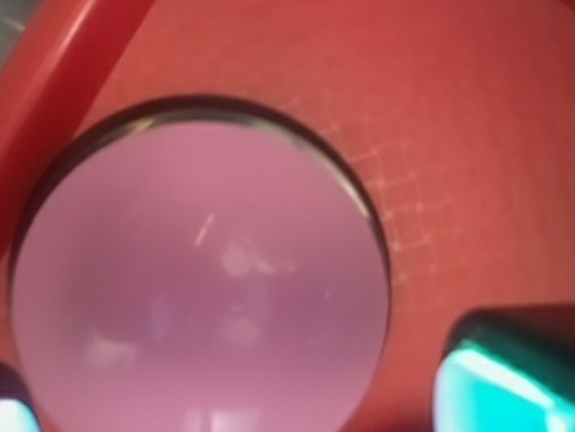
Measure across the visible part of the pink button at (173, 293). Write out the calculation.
Actual size ≈ 6.9 cm
Edge pixels: (10, 293), (389, 293)
Size in pixels = 389 - 10 = 379 px
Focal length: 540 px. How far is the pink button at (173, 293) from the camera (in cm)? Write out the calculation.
Depth = focal length * actual size / size in pixels = 540 * 6.9 / 379 = 9.8 cm
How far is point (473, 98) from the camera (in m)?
0.130
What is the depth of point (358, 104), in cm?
12.8
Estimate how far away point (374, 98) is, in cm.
12.8
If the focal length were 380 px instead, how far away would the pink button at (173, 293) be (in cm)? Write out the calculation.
Depth = focal length * actual size / size in pixels = 380 * 6.9 / 379 = 6.9 cm
